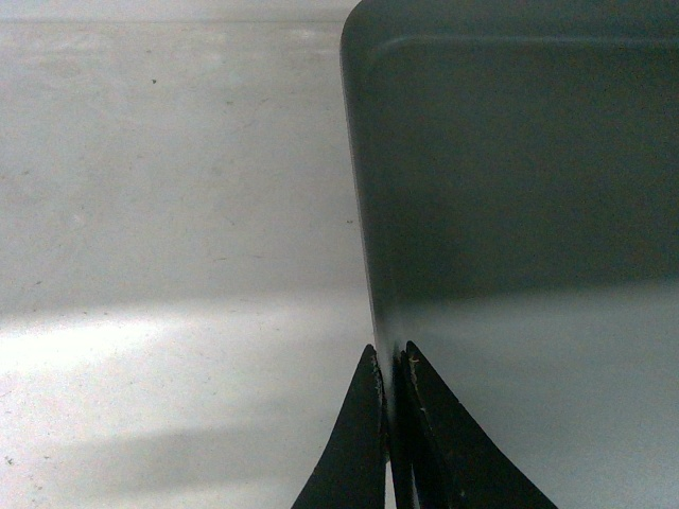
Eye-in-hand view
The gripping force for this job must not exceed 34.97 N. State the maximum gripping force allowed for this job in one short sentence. The maximum gripping force allowed is 34.97 N.
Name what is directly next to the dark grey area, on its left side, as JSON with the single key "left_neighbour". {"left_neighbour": "pale speckled surface"}
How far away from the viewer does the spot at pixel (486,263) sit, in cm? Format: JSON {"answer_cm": 11.6}
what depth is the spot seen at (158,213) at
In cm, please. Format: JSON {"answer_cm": 21.1}
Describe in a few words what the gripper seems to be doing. Reaching toward the dark panel's edge
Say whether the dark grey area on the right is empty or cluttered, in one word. Empty
